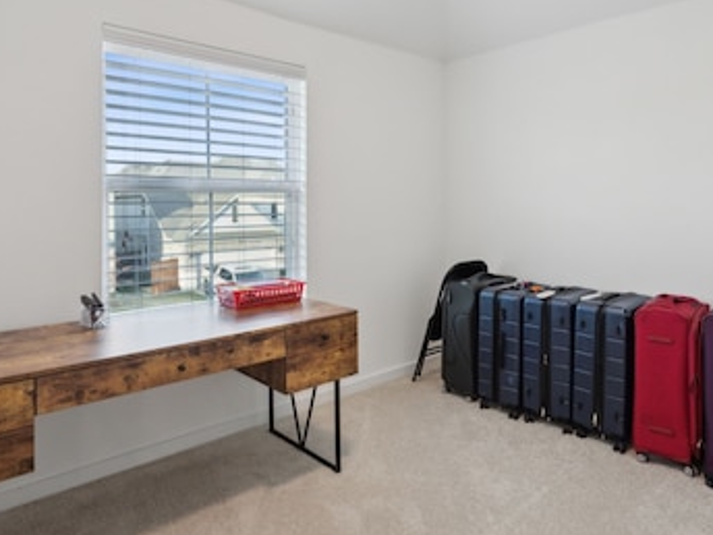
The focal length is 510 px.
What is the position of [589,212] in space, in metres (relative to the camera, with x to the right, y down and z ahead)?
(1.60, -0.38, 3.25)

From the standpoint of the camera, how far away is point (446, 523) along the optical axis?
7.33 ft

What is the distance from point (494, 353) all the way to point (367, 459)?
1.02 metres

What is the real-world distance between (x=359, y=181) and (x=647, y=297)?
2075 millimetres

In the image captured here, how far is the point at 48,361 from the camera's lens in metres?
2.12

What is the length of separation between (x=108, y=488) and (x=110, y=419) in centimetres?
31

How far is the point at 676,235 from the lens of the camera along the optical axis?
280cm

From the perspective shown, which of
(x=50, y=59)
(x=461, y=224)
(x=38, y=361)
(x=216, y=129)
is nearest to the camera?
(x=38, y=361)

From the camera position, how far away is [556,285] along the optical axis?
3.51 meters

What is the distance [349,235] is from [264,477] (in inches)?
63.0

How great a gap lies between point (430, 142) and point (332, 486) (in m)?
2.62

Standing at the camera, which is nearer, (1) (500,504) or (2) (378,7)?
(1) (500,504)

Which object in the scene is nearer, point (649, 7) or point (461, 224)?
point (649, 7)

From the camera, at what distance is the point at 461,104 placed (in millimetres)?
4028

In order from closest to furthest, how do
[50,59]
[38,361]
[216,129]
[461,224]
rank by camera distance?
[38,361], [50,59], [216,129], [461,224]

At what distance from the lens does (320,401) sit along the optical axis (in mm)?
3558

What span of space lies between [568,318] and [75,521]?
98.7 inches

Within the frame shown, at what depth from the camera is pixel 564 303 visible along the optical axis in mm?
2844

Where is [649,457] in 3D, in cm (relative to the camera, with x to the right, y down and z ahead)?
(155, 99, 255)

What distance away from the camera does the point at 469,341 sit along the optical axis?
11.1 ft

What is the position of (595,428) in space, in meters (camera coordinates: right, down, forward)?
(1.37, 0.90, 2.78)

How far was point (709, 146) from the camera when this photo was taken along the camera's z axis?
8.50 ft

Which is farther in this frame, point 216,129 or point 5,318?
point 216,129
